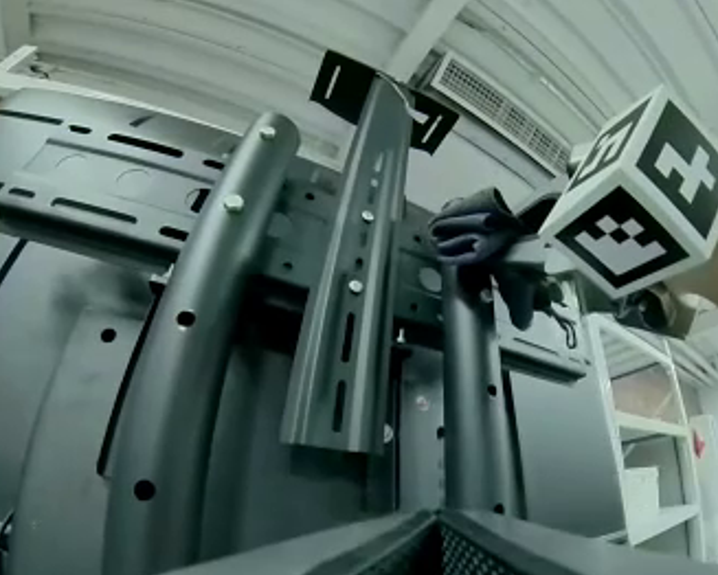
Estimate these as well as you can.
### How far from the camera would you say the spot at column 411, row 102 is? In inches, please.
20.9in

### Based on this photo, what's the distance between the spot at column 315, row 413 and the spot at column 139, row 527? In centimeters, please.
12.8cm

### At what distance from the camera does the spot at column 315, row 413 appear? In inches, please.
8.8in

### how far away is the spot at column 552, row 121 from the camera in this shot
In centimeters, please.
151.3cm

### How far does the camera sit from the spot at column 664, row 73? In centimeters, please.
111.7cm

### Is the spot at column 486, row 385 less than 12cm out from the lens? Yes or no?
no

